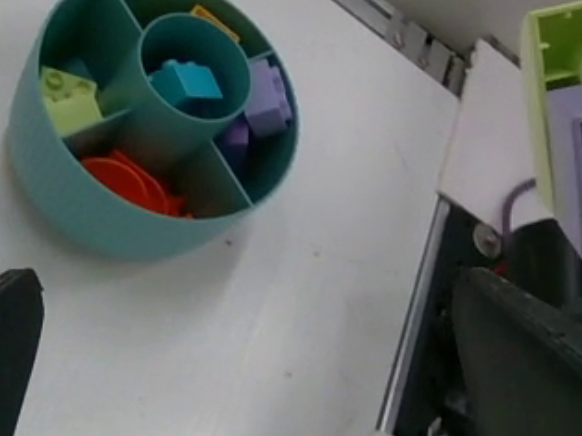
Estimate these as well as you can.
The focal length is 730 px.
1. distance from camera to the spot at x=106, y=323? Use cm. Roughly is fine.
42 centimeters.
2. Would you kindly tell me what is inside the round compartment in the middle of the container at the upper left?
It is a blue toy building brick.
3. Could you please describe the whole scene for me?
A round, divided organiser holding colourful toy bricks and other small pieces sits on a white surface. To the right, beyond the edge of that surface, there are metal and dark parts, with a pale green and lilac object at the upper right. Dark gripper fingers show at the left and right edges of the picture.
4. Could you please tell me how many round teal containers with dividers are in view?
There is one round teal container with dividers.
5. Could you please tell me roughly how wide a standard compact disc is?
A standard compact disc is about 12 centimetres across.
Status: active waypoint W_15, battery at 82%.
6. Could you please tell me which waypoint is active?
The active waypoint is W_15.
